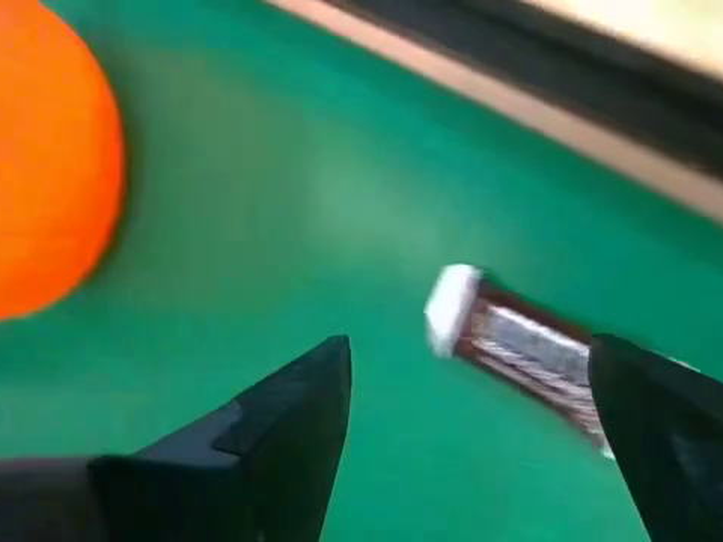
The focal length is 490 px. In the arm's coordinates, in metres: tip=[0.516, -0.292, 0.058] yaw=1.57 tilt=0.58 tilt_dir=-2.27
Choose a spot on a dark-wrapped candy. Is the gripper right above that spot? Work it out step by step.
Dark-wrapped candy: at (521, 347)
Where the gripper would land: (528, 334)
Gap right in the image: about -0.002 m
Gap up in the image: about -0.004 m
Image right, in the arm's axes = (cos(yaw), sin(yaw)) = (cos(1.57), sin(1.57)) = (0.001, 1.000)
Image up, in the arm's axes = (-sin(yaw), cos(yaw)) = (-1.000, 0.001)
Move = gap right * image right + gap up * image up = -0.002 * (0.001, 1.000) + (-0.004) * (-1.000, 0.001) = (0.004, -0.002) m
Target = tip + move = (0.516, -0.292) + (0.004, -0.002) = (0.520, -0.294) m
Distance to move = sqrt(0.004^2 + (-0.002)^2) = 0.004 m
Lined up (within 0.02 m)? 0.004 < 0.02, so yes
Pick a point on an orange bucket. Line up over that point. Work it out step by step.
Orange bucket: at (17, 166)
Where the gripper would land: (528, 334)
Gap right in the image: about -0.177 m
Gap up in the image: about 0.056 m
Image right, in the arm's axes = (cos(yaw), sin(yaw)) = (cos(1.57), sin(1.57)) = (0.001, 1.000)
Image up, in the arm's axes = (-sin(yaw), cos(yaw)) = (-1.000, 0.001)
Move = gap right * image right + gap up * image up = -0.177 * (0.001, 1.000) + 0.056 * (-1.000, 0.001) = (-0.056, -0.177) m
Target = tip + move = (0.516, -0.292) + (-0.056, -0.177) = (0.460, -0.469) m
Distance to move = sqrt((-0.056)^2 + (-0.177)^2) = 0.186 m
Already lined up (within 0.02 m)? 0.186 >= 0.02, so no
